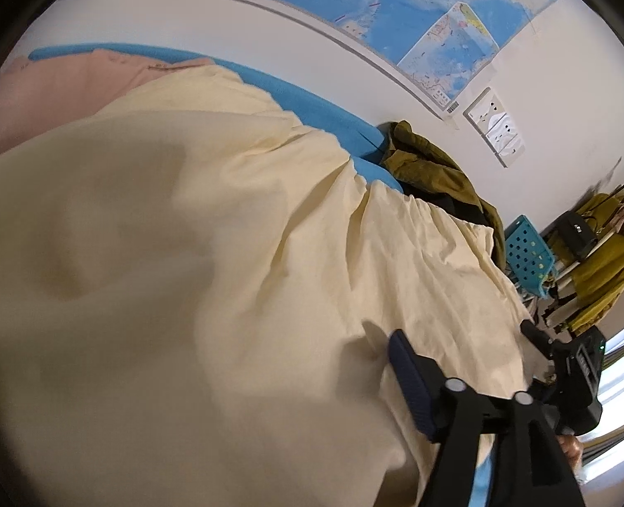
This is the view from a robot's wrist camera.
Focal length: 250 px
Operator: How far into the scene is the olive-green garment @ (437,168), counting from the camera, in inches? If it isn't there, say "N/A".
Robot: 13.5
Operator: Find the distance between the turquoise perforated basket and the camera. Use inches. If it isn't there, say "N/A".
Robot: 24.8
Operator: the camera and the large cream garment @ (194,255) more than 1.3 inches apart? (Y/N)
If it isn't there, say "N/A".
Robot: Y
